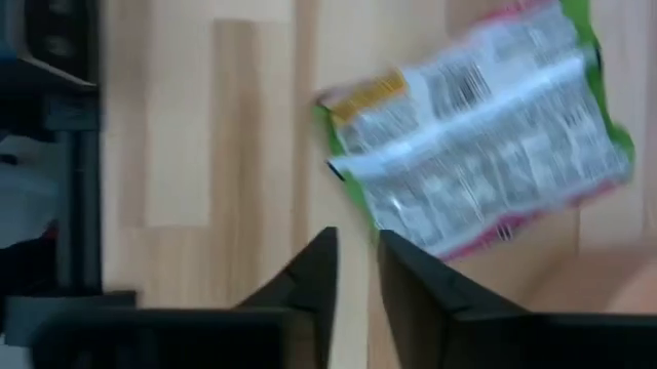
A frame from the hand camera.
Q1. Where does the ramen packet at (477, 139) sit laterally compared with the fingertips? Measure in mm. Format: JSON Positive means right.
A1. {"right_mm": 58}

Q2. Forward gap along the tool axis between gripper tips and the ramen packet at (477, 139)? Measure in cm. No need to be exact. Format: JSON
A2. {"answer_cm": 5}

